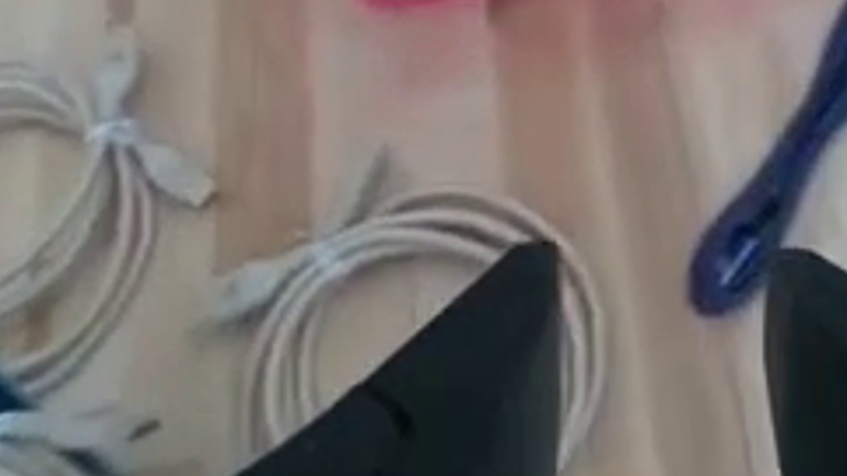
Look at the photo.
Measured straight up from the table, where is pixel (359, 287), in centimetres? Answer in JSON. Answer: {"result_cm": 0}
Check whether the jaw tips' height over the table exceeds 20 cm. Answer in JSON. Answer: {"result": true}
